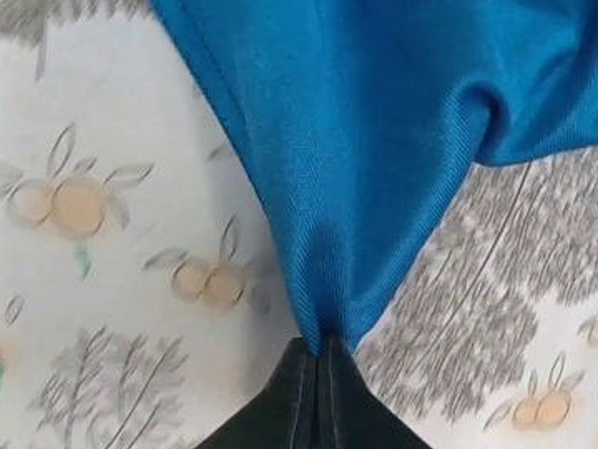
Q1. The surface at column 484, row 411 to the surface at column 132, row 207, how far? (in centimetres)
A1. 10.5

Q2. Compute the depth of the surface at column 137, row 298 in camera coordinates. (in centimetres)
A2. 15.2

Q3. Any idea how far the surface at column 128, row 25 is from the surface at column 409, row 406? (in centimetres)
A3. 11.3

